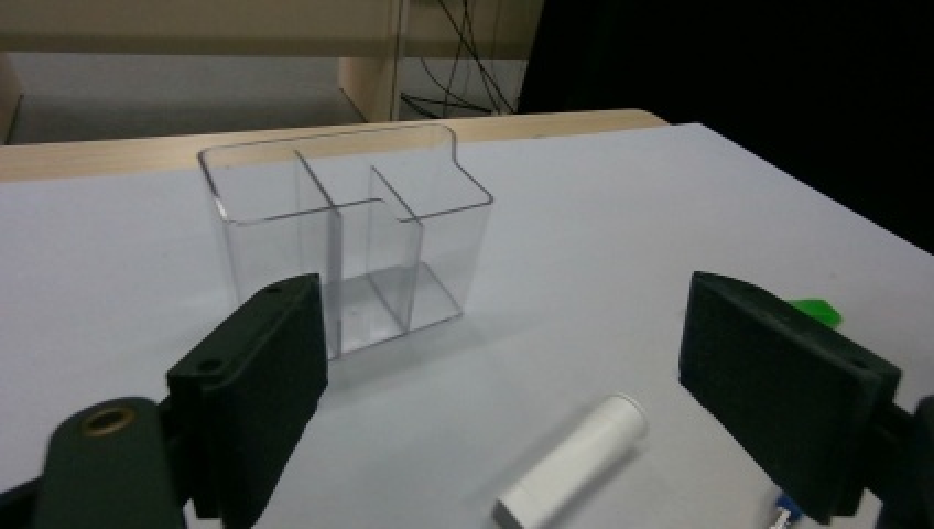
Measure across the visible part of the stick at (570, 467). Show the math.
True size ≈ 2.0 cm
Opposite edges: (555, 450), (586, 484)
Apparent size = √((586 - 555)² + (484 - 450)²) = 46 px
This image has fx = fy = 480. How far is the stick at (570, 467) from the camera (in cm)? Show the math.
Depth = focal length · true size / apparent size = 480 · 2.0 / 46 = 20.9 cm
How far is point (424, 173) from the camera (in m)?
0.283
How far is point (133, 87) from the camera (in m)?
1.859
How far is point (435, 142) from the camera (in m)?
0.274
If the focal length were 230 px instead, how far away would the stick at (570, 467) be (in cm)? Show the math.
Depth = focal length · true size / apparent size = 230 · 2.0 / 46 = 10.0 cm
